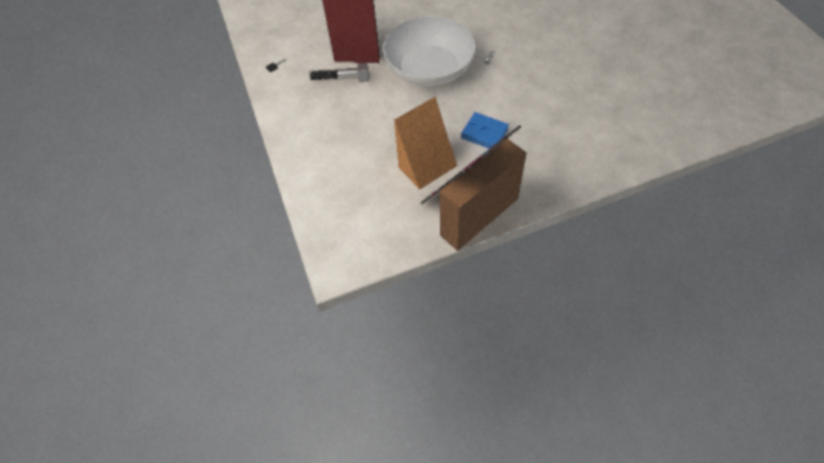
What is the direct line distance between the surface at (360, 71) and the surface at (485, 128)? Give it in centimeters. 25.9
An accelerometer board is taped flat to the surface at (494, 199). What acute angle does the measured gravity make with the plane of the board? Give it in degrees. 0
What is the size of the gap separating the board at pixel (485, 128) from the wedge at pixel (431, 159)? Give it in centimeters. 4.3
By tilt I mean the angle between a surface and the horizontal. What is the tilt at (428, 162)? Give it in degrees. 64
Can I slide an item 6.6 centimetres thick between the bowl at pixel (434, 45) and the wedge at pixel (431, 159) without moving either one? yes
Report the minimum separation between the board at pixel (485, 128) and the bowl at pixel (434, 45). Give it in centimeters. 7.5
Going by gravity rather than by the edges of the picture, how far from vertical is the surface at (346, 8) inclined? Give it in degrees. 0
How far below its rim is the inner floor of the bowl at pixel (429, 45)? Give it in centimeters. 4.5
